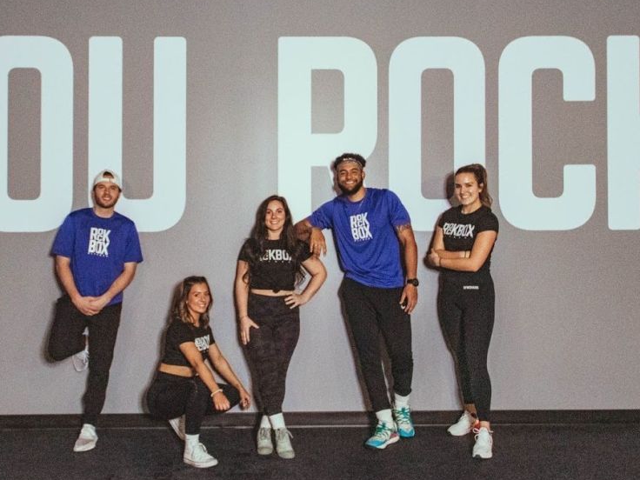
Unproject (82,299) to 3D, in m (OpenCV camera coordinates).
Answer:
(-1.31, 0.33, 3.26)

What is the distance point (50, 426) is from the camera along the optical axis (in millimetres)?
3591

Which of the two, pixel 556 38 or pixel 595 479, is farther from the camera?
pixel 556 38

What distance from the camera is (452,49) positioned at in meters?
3.82

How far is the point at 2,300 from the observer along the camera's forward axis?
3.57 metres

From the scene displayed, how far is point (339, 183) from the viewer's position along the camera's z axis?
135 inches

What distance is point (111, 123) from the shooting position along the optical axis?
3.64 m

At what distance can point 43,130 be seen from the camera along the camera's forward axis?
3.60 meters

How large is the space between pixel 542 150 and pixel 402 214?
3.48ft

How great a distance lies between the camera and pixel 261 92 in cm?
373

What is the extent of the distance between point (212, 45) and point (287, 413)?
230cm

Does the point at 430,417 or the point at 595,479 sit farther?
the point at 430,417

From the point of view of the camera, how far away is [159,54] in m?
3.67

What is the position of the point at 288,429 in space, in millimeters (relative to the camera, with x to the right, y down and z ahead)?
(-193, 1135, 3644)

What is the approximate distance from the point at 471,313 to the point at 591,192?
1238mm

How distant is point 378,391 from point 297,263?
32.4 inches

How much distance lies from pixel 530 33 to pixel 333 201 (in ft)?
5.36

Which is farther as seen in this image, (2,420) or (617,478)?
(2,420)

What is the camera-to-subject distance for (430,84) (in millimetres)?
3809

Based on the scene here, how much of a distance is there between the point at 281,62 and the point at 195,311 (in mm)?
1632

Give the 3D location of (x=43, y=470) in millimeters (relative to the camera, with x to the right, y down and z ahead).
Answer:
(-1348, 1124, 2883)
